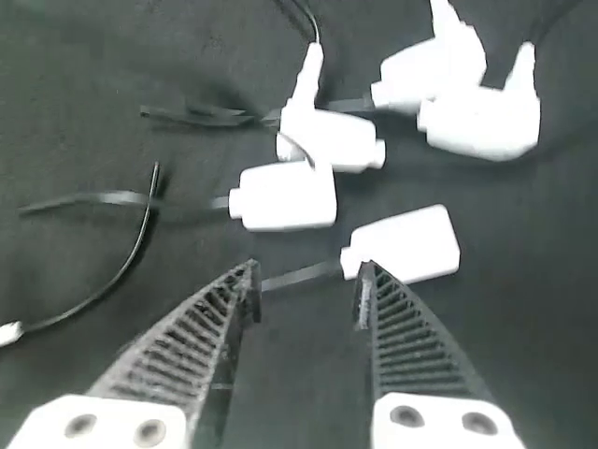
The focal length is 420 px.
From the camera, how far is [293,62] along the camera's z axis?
0.812 ft

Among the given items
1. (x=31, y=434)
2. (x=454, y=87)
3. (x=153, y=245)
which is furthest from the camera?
(x=153, y=245)

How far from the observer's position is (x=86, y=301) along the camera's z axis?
0.23m

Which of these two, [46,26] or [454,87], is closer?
[454,87]

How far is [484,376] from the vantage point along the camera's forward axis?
219 mm

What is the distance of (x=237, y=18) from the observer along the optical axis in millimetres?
253

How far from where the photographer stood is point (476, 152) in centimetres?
22.6

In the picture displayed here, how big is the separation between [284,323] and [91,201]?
12.8 cm

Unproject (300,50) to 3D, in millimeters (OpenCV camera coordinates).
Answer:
(4, -98, 248)

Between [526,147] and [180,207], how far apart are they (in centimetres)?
18.6

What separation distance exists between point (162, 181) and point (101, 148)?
4.1 centimetres

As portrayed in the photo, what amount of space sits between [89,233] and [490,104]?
0.22 metres

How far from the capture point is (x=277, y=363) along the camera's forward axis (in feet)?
0.74

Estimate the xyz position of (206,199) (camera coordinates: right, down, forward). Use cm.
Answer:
(-4.9, -1.0, 23.9)

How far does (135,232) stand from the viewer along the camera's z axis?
238 millimetres

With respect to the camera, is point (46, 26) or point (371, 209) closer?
point (371, 209)

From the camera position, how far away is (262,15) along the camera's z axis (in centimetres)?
25.3

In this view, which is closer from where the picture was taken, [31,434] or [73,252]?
[31,434]

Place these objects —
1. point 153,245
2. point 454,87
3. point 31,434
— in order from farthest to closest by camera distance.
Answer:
point 153,245 > point 454,87 > point 31,434

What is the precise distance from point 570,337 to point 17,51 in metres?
0.35

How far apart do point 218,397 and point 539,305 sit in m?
0.20

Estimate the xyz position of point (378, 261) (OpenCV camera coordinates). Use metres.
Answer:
(0.043, 0.022, 0.212)

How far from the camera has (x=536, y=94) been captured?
0.24 metres
